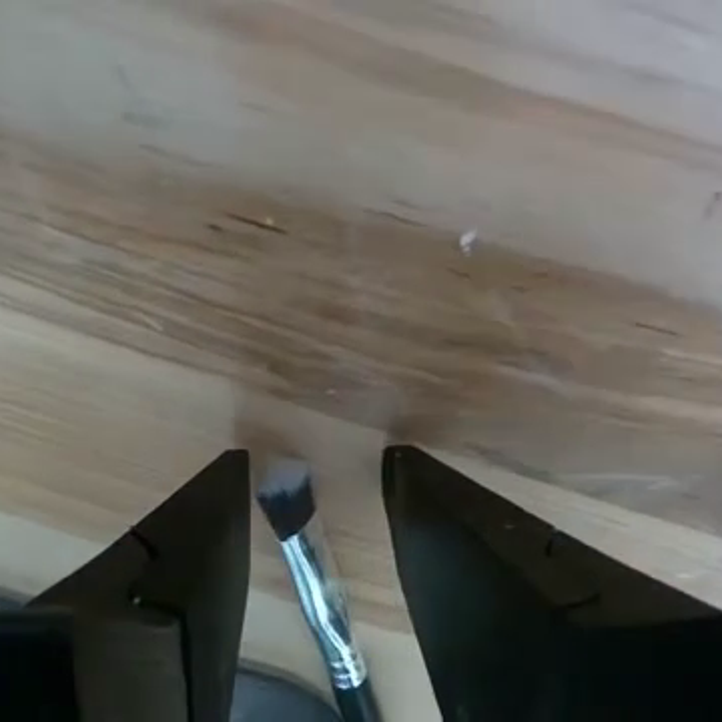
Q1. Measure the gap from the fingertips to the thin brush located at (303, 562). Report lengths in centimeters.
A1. approximately 1.6 cm

